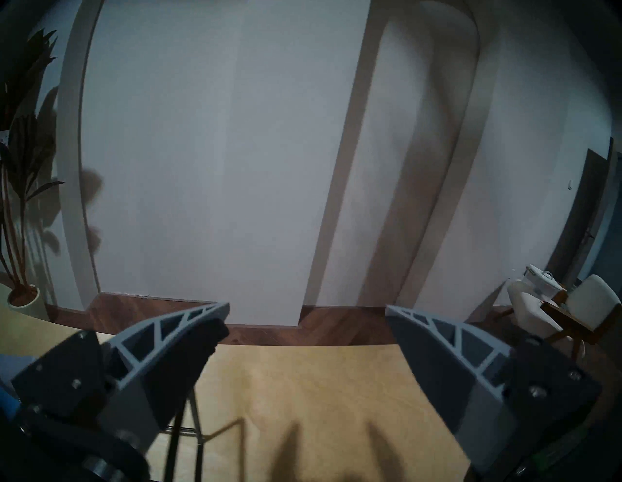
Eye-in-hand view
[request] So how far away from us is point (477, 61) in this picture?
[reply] 1.138 m.
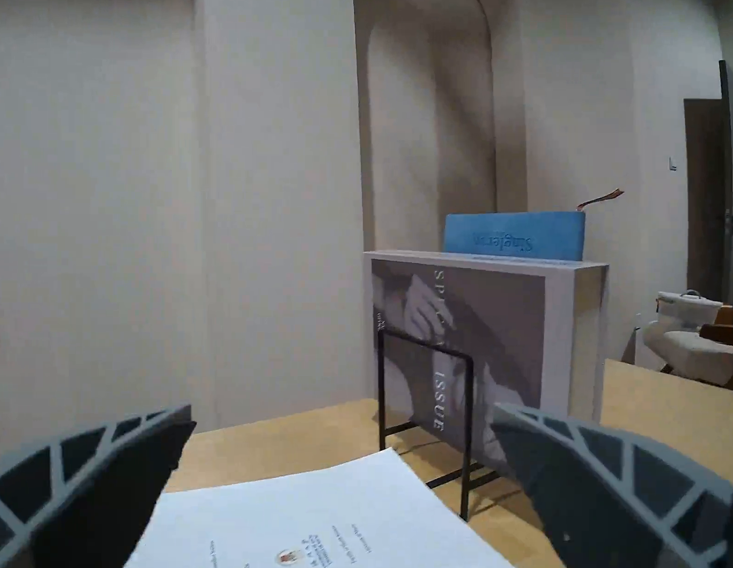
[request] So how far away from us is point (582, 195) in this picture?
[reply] 2.051 m.
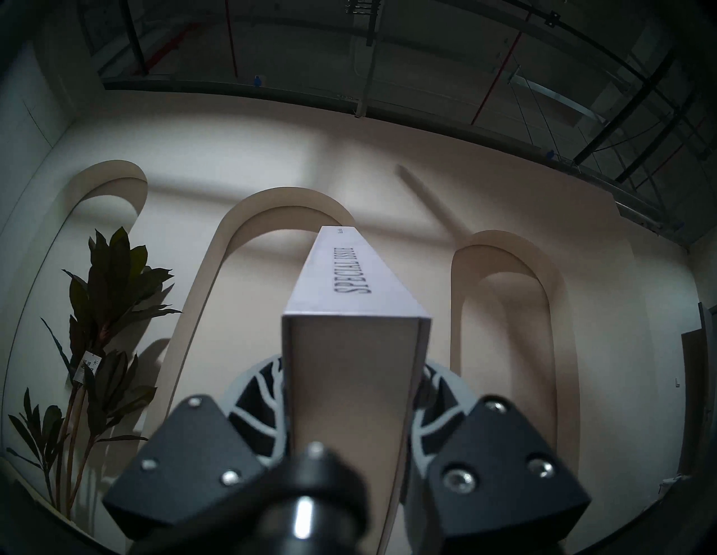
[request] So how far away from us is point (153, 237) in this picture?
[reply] 1.342 m.
